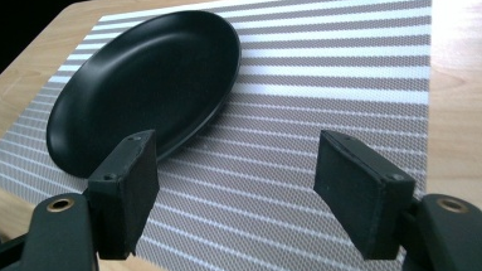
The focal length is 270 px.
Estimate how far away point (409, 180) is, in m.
0.067
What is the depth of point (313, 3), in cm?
27.7
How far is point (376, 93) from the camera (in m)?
0.195
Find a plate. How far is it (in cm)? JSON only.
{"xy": [152, 83], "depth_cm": 29.2}
